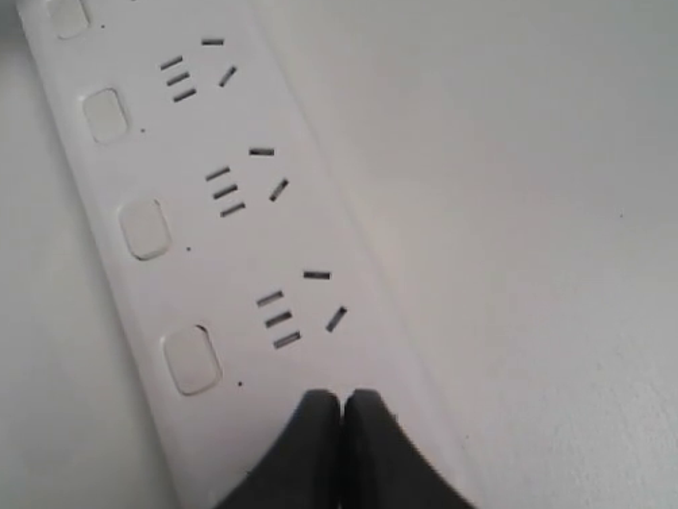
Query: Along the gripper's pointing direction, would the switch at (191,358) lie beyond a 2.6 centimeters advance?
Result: yes
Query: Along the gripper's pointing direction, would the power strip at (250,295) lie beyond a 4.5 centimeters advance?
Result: yes
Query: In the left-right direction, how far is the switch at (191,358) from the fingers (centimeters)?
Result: 3.9 left
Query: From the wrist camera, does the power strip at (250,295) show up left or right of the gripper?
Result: left
